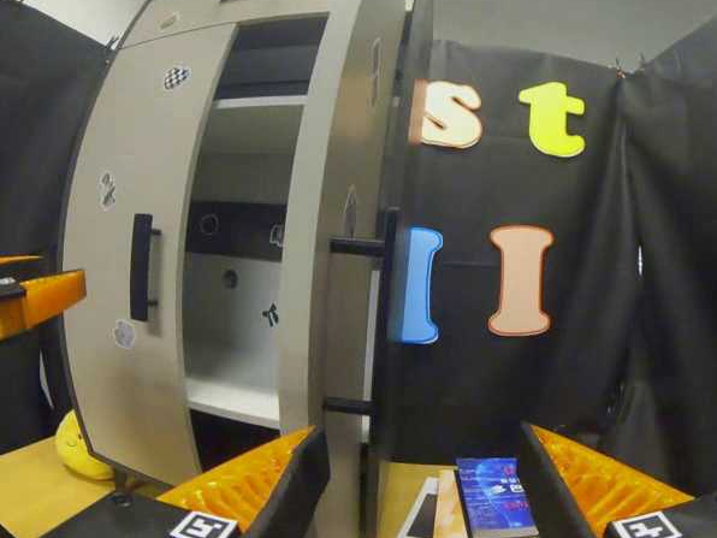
Prompt: What's the length of the vector from the point at column 623, row 142 to the point at column 237, row 123 in cm?
Response: 98.9 cm

Prompt: Find the distance between the point at column 237, row 123 and the camera. Report lengths in cm.
Response: 51.6 cm

Prompt: Please determine how far apart the point at column 193, row 390 and the point at column 231, row 414 are. Report lengths in cm.
Response: 9.2 cm

Prompt: Is the camera closer to the point at column 333, row 405 than to the point at column 111, row 394?
Response: Yes

